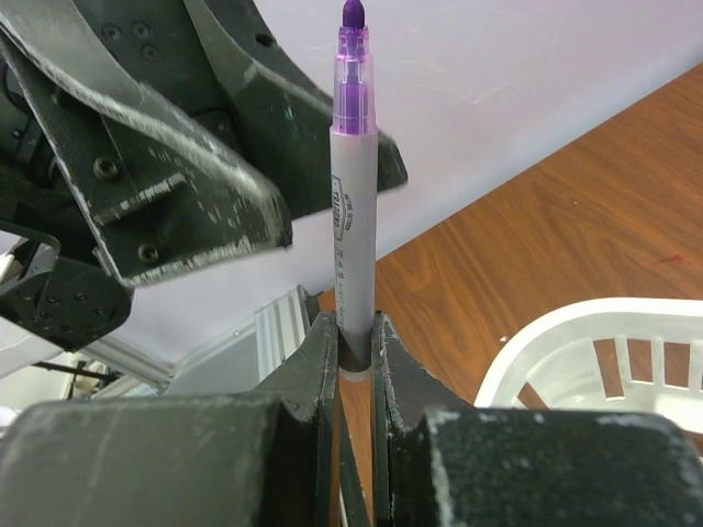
Could you estimate how far the spot at pixel (229, 219) is from the camera?

0.106 meters

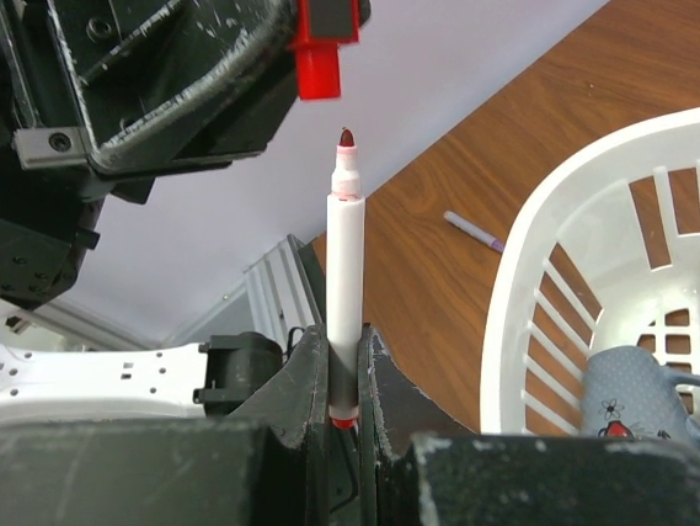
Could you estimate how far the spot at pixel (92, 436) is from the camera?

0.034 meters

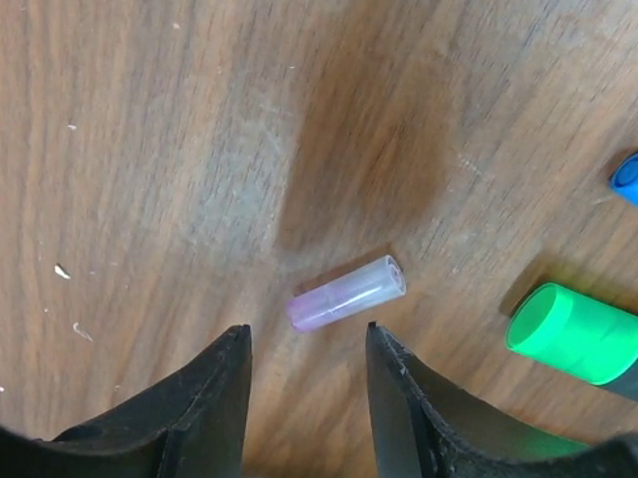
Could you estimate how far the spot at pixel (151, 93) is from the camera?

0.147 meters

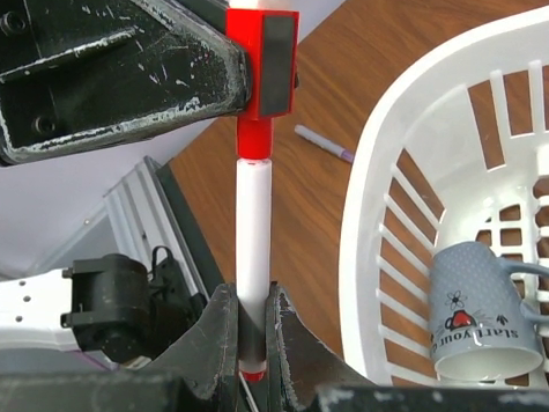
Could you estimate how far the spot at pixel (378, 64) is from the camera?

0.540 meters

